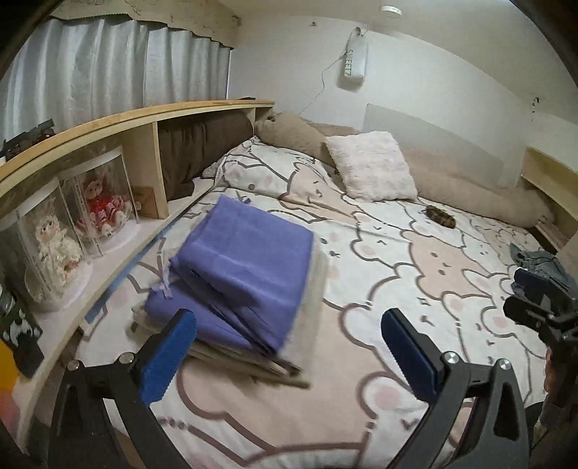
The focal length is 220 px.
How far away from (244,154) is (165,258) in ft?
1.68

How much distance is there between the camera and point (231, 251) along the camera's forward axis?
30.7cm

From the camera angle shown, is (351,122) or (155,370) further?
(351,122)

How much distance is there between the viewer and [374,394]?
0.846 feet

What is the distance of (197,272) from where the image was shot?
263 mm

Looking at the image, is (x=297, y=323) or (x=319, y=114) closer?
(x=297, y=323)

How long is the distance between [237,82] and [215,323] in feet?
4.68

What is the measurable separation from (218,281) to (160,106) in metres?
0.40

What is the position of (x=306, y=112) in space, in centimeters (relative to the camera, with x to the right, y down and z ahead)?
(12.0, -80.7, 115.4)

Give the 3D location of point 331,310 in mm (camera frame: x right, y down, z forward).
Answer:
(82, 118, 396)

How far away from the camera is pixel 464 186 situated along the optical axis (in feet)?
3.04

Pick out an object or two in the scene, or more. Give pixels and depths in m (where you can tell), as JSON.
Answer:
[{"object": "shelf", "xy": [119, 119], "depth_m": 0.258}, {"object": "white cushion", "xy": [372, 166], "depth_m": 0.838}, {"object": "purple garment", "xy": [246, 267], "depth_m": 0.291}, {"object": "bed", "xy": [361, 415], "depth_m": 0.229}, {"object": "crumpled grey-blue garment", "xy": [538, 260]}]

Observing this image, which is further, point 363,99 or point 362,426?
point 363,99

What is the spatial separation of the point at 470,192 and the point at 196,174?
137.8 cm

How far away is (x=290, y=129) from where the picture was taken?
0.93 m

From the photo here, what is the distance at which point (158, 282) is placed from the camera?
14.41 inches

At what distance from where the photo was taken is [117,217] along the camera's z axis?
39.3 centimetres

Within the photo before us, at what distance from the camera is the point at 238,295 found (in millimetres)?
252
